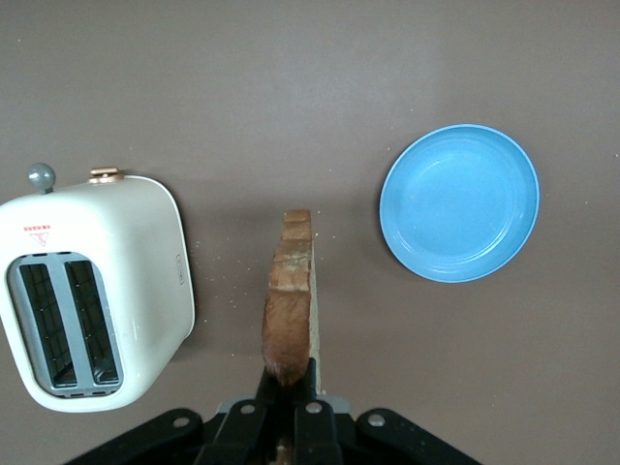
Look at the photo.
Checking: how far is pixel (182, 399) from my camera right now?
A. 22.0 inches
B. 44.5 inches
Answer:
A
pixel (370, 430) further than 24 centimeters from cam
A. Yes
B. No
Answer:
B
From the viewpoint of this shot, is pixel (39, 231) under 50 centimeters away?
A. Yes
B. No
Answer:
A
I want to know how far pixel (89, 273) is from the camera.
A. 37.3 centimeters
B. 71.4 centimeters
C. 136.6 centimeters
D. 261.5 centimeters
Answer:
A
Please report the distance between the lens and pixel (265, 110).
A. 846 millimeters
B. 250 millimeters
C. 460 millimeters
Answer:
C
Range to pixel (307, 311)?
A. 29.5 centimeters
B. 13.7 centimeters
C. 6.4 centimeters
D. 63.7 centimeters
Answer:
B
